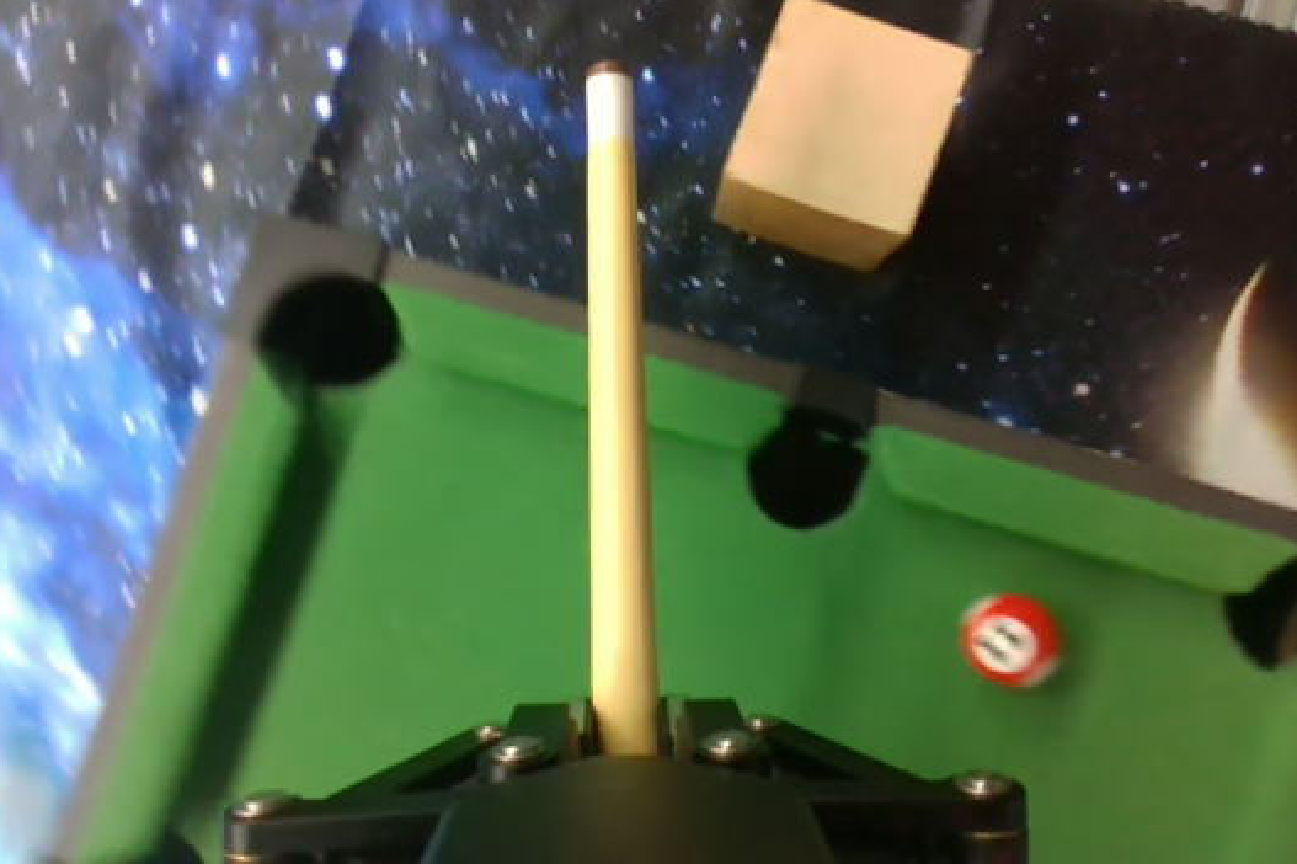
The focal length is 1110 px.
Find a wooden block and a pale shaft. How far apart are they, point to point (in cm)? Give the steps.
Wooden block: at (845, 126), depth: about 32.4 cm
Pale shaft: at (616, 370), depth: about 18.6 cm
Offset across the image: about 9.9 cm
Depth offset = 32.4 - 18.6 = 13.8 cm
Total distance = sqrt(offset across the image^2 + depth offset^2) = sqrt(9.9^2 + 13.8^2) = 17.0 cm
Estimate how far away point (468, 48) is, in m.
0.385
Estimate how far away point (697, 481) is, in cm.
32.5
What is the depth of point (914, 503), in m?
0.324
